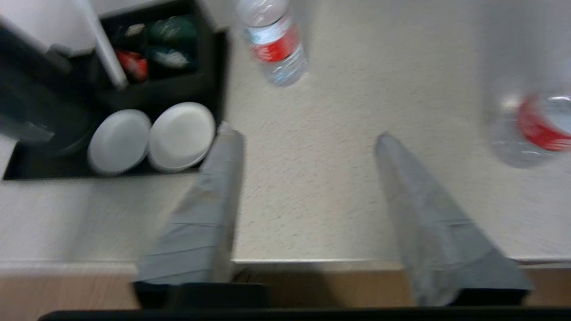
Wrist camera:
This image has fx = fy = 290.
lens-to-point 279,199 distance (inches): 13.6
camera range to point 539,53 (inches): 13.1
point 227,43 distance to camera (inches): 17.5
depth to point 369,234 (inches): 12.4
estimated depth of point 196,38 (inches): 15.0
